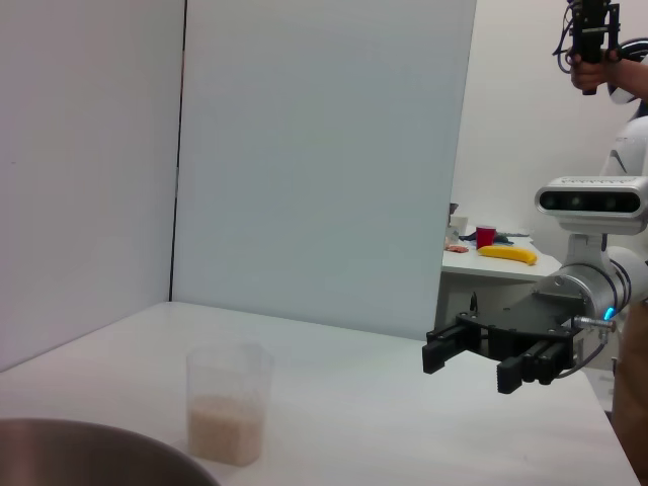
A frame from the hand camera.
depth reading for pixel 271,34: 85.1 cm
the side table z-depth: 179.1 cm
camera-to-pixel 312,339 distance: 81.3 cm
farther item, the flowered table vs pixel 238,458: no flowered table in view
